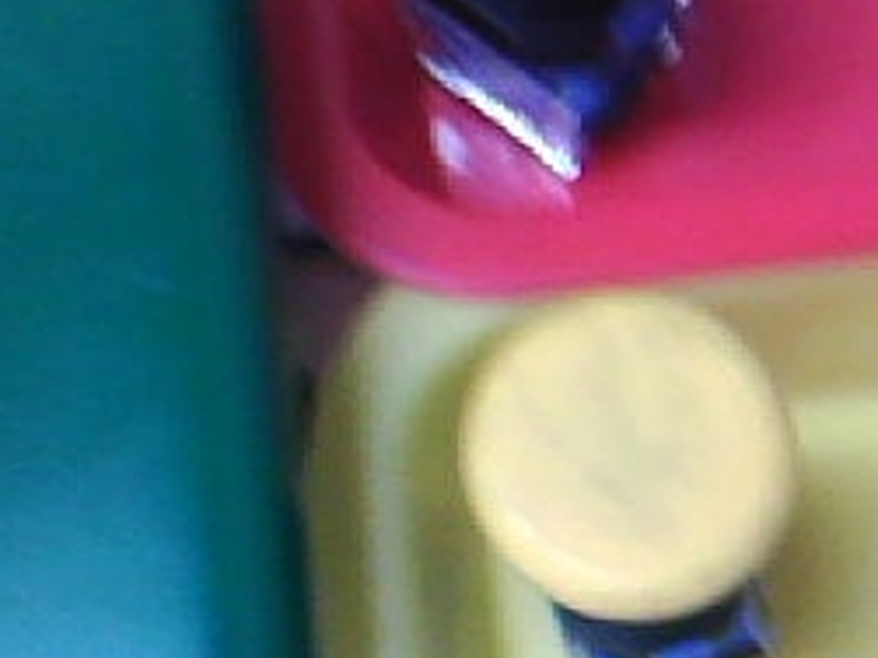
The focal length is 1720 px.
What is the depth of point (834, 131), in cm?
28.7
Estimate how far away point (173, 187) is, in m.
0.22
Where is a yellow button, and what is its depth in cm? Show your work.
Location: (631, 449)
Endpoints: (511, 336), (751, 576)
Apparent size = √((751 − 511)² + (576 − 336)²) = 339 px
Actual size ≈ 3.9 cm
Distance from the camera = focal length × actual size ÷ apparent size = 1720 × 3.9 ÷ 339 = 19.8 cm
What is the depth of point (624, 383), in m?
0.20
